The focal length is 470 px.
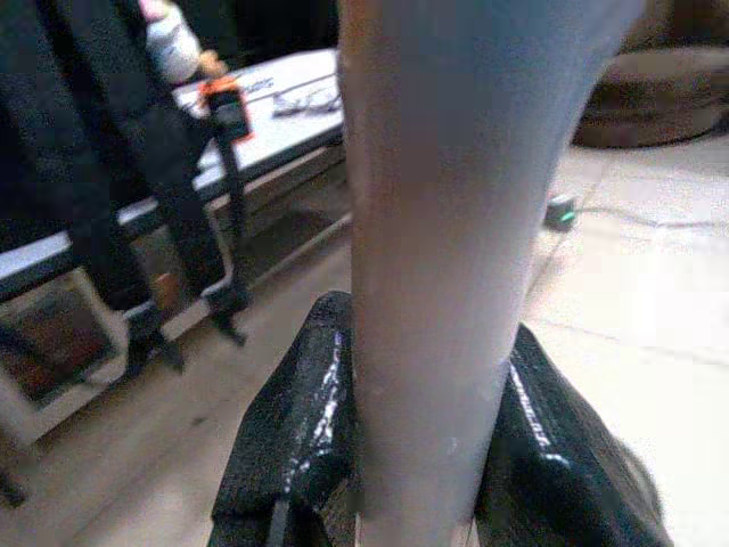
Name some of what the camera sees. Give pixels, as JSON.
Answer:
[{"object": "pale broom handle", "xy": [440, 251]}]

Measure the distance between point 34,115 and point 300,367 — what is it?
401 millimetres

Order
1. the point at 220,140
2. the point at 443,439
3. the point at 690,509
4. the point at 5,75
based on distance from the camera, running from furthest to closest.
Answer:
the point at 690,509, the point at 220,140, the point at 5,75, the point at 443,439

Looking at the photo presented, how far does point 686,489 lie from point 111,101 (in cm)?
98.6

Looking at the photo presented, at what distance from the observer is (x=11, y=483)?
958 millimetres

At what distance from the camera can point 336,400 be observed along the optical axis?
62mm

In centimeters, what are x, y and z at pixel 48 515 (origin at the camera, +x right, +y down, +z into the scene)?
(-63.6, 47.7, 91.4)

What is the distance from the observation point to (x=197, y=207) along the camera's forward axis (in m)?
0.43

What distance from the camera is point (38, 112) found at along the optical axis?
13.88 inches

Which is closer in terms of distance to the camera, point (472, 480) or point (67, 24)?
point (472, 480)

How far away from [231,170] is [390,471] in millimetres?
502

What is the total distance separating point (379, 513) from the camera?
0.07 meters

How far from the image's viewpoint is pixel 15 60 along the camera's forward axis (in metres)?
0.34

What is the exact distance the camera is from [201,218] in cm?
43.5

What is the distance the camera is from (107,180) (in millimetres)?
409

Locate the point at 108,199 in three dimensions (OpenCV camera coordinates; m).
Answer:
(-0.226, -0.064, 0.399)

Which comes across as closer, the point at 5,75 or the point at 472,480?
the point at 472,480
